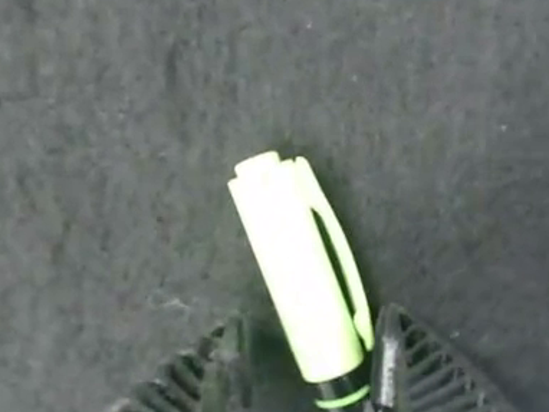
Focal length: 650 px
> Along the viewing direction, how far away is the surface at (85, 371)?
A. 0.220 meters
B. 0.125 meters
B
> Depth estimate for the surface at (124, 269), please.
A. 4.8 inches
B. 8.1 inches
A
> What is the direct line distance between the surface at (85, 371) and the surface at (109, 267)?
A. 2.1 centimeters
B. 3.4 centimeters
A
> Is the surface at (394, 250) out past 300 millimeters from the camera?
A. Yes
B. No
B
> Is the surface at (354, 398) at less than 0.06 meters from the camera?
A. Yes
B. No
B
